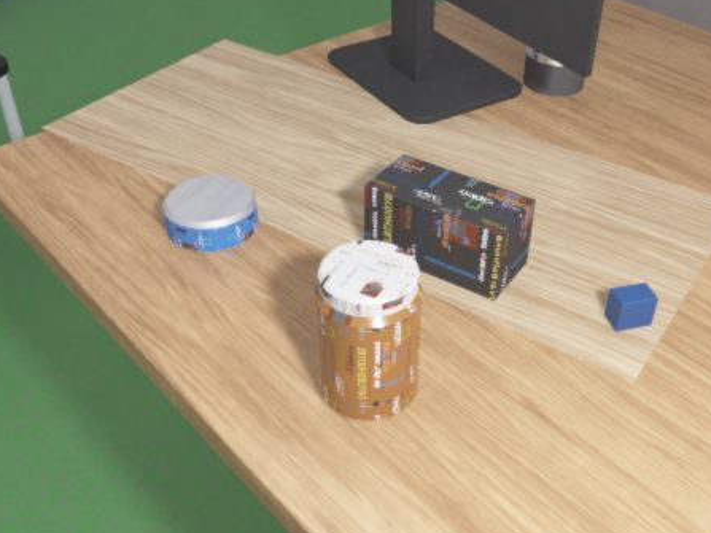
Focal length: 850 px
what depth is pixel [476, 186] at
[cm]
Roughly 74.0 cm from the viewpoint.
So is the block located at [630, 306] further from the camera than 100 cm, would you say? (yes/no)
no
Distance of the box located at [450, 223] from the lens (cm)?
Approximately 70.8 cm.
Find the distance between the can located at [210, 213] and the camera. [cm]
I'd say 77.3 cm.
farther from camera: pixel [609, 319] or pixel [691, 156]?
Pixel [691, 156], it's more distant.
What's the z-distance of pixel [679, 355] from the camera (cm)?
67.1 cm, roughly.
